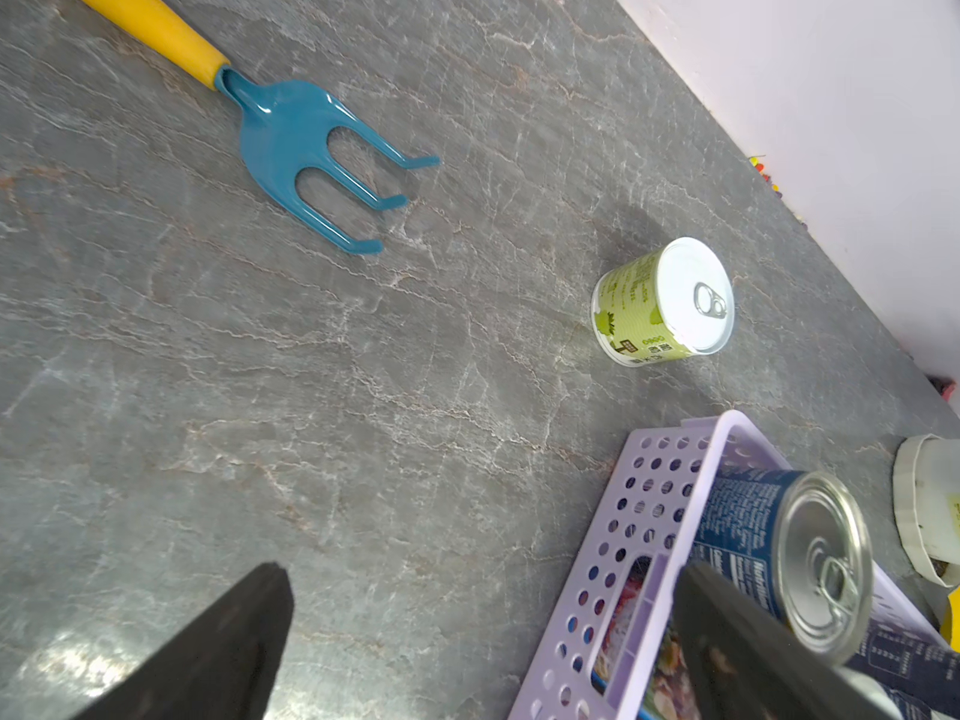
How far is the green-labelled can in front of your fingers, counting only the gripper's forward direction?
7.1 inches
left/right distance from the fingertips to the green-labelled can
4.7 inches right
